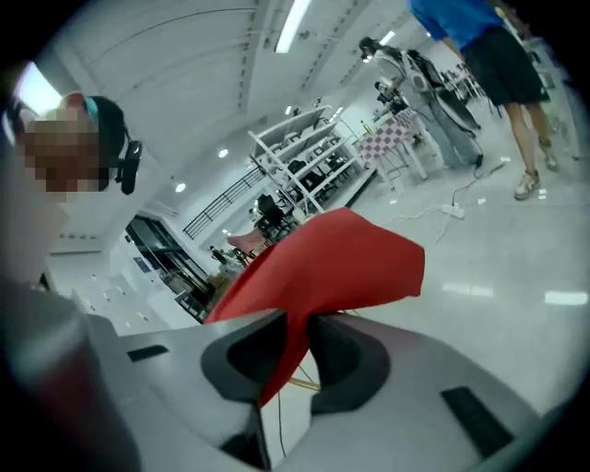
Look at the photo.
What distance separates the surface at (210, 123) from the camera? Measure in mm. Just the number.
1866

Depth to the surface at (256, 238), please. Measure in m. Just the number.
3.055

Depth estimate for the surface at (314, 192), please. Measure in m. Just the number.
2.074

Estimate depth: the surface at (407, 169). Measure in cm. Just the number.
172.4

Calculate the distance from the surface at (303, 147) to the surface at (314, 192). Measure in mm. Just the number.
1170

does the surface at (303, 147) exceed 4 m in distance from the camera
No

